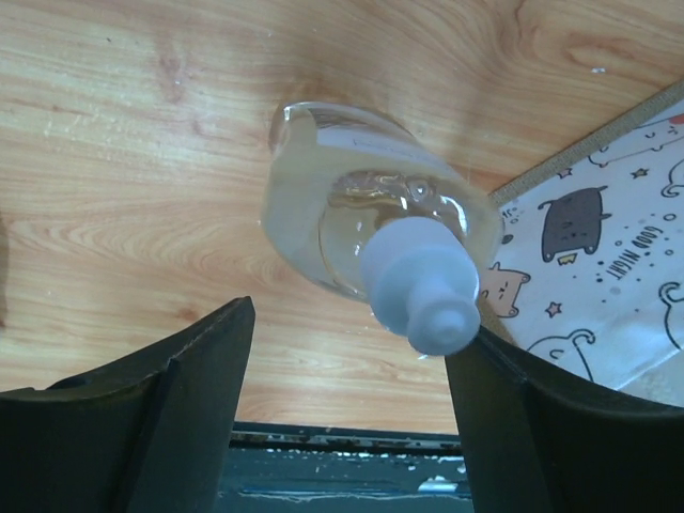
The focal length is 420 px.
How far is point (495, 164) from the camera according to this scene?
0.954ft

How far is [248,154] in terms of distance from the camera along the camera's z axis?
26.4 cm

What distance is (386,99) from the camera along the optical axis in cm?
25.9

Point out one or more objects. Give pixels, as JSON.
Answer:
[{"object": "cap", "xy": [420, 285]}]

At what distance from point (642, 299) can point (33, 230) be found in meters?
0.354

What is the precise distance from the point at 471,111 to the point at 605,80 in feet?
0.301

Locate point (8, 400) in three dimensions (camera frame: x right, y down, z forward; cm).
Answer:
(-3.7, 1.5, 4.4)

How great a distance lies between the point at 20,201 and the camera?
25.9 cm

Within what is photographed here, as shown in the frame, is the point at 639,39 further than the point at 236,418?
No

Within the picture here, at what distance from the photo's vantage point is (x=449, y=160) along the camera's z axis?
0.285m

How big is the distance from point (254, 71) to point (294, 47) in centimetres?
2.6

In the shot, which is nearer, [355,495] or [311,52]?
[311,52]

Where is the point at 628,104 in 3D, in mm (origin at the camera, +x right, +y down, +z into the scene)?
(192, -107, 282)

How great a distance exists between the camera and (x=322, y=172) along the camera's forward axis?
0.474 feet

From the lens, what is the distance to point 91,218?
27.0 centimetres

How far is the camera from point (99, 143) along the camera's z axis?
24.8cm

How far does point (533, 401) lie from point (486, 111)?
23.9cm

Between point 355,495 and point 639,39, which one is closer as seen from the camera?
point 639,39
